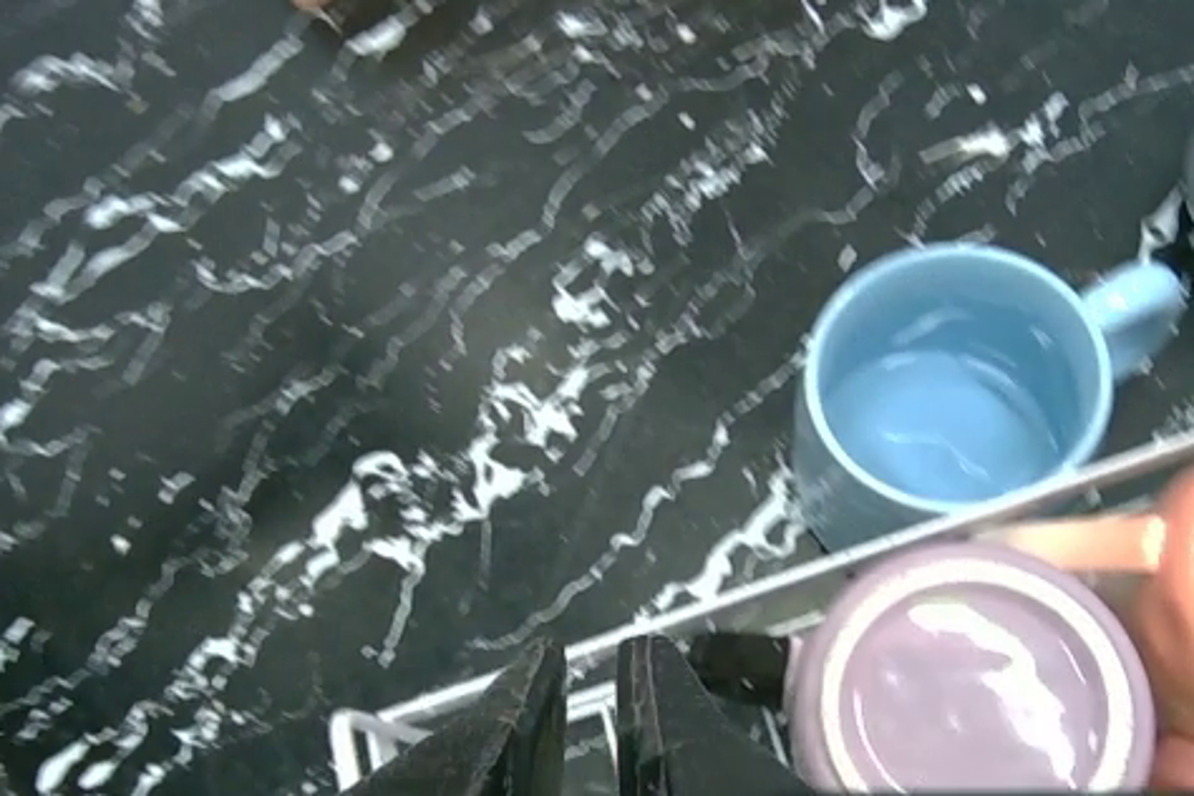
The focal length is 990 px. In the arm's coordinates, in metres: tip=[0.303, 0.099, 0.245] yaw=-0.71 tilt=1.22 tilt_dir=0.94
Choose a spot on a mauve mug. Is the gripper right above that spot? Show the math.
Mauve mug: at (966, 671)
Where the gripper would land: (728, 787)
Gap right in the picture ≈ 0.069 m
Gap up in the picture ≈ 0.015 m
Picture right, in the arm's axes = (cos(yaw), sin(yaw)) = (cos(-0.71), sin(-0.71)) = (0.758, -0.652)
Picture up, in the arm's axes = (-sin(yaw), cos(yaw)) = (0.652, 0.758)
Move = gap right · picture right + gap up · picture up = 0.069 · (0.758, -0.652) + 0.015 · (0.652, 0.758) = (0.062, -0.034) m
Target = tip + move = (0.303, 0.099) + (0.062, -0.034) = (0.365, 0.065) m
Distance to move = √(0.062² + (-0.034)²) = 0.071 m
Lined up (within 0.02 m)? 0.071 ≥ 0.02, so no
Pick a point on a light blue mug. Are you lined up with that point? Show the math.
Light blue mug: at (960, 376)
Where the gripper would land: (728, 787)
Gap right in the picture ≈ 0.096 m
Gap up in the picture ≈ 0.152 m
Picture right, in the arm's axes = (cos(yaw), sin(yaw)) = (cos(-0.71), sin(-0.71)) = (0.758, -0.652)
Picture up, in the arm's axes = (-sin(yaw), cos(yaw)) = (0.652, 0.758)
Move = gap right · picture right + gap up · picture up = 0.096 · (0.758, -0.652) + 0.152 · (0.652, 0.758) = (0.172, 0.053) m
Target = tip + move = (0.303, 0.099) + (0.172, 0.053) = (0.475, 0.152) m
Distance to move = √(0.172² + 0.053²) = 0.180 m
Lined up (within 0.02 m)? 0.180 ≥ 0.02, so no
